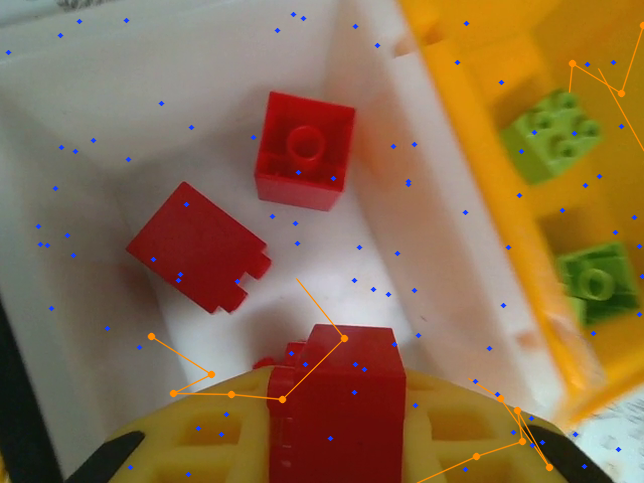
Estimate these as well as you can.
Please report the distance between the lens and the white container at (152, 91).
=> 4.9 inches from the camera.
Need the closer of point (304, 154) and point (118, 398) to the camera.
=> Point (118, 398) is closer.
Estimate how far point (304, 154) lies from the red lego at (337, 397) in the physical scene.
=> It comes to 3.8 inches.
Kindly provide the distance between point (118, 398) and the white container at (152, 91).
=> About 3.7 inches apart.
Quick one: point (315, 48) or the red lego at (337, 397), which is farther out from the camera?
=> Point (315, 48) sits farther back.
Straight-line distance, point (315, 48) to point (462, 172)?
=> Close to 2.7 inches.
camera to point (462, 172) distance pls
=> It's roughly 4.1 inches from the lens.
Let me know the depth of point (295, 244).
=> Roughly 6.8 inches.
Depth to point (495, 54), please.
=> Depth: 7.6 inches.
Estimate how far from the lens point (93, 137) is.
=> The camera is 5.3 inches from point (93, 137).
